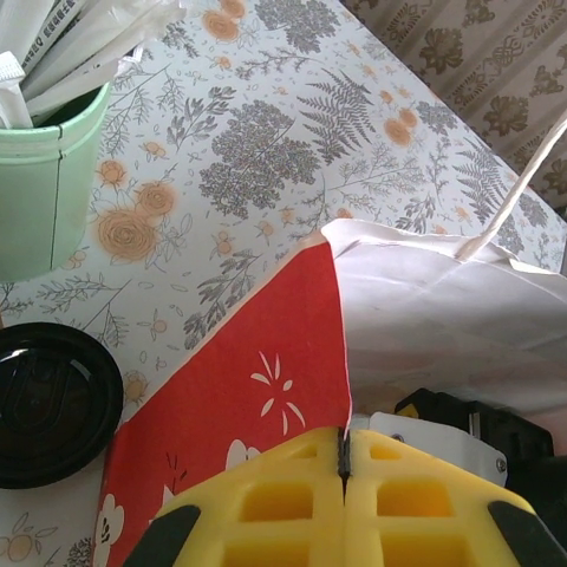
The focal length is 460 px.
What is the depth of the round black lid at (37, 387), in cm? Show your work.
True size ≈ 9.0 cm
Edge pixels: (37, 323), (37, 486)
Size in pixels = 486 - 323 = 163 px
Distance = focal length × true size / size in pixels = 460 × 9.0 / 163 = 25.4 cm
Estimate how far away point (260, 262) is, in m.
0.409
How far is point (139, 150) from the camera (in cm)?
39.0
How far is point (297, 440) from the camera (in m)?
0.084
